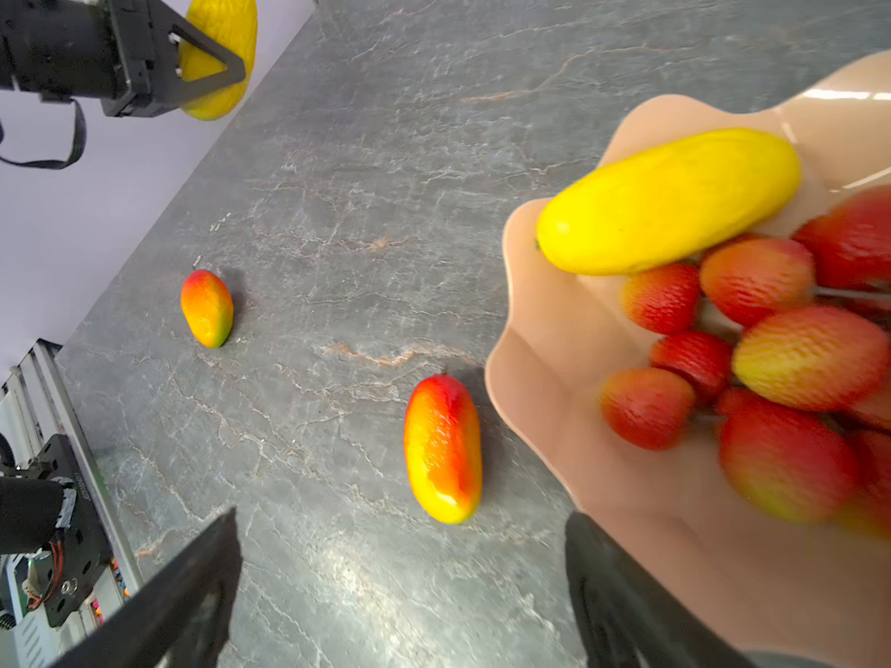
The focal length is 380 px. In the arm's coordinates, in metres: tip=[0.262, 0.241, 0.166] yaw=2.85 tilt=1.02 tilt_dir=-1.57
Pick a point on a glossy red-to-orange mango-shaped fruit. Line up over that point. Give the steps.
Glossy red-to-orange mango-shaped fruit: at (441, 427)
Where the gripper would land: (509, 534)
Error right in the picture ~ -0.023 m
Error up in the picture ~ 0.051 m
Picture right, in the arm's axes = (cos(yaw), sin(yaw)) = (cos(2.85), sin(2.85)) = (-0.958, 0.287)
Picture up, in the arm's axes = (-sin(yaw), cos(yaw)) = (-0.287, -0.958)
Move = error right * picture right + error up * picture up = -0.023 * (-0.958, 0.287) + 0.051 * (-0.287, -0.958) = (0.007, -0.055) m
Goal = tip + move = (0.262, 0.241) + (0.007, -0.055) = (0.269, 0.186) m
Distance to move = sqrt(0.007**2 + (-0.055)**2) = 0.055 m
Lined up before the move (within 0.02 m)? 0.055 >= 0.02, so no
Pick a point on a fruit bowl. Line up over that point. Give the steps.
Fruit bowl: at (824, 594)
Where the gripper would land: (509, 534)
Error right in the picture ~ 0.119 m
Error up in the picture ~ -0.020 m
Picture right, in the arm's axes = (cos(yaw), sin(yaw)) = (cos(2.85), sin(2.85)) = (-0.958, 0.287)
Picture up, in the arm's axes = (-sin(yaw), cos(yaw)) = (-0.287, -0.958)
Move = error right * picture right + error up * picture up = 0.119 * (-0.958, 0.287) + (-0.020) * (-0.287, -0.958) = (-0.108, 0.053) m
Goal = tip + move = (0.262, 0.241) + (-0.108, 0.053) = (0.154, 0.294) m
Distance to move = sqrt((-0.108)**2 + 0.053**2) = 0.120 m
Lined up before the move (within 0.02 m)? 0.120 >= 0.02, so no
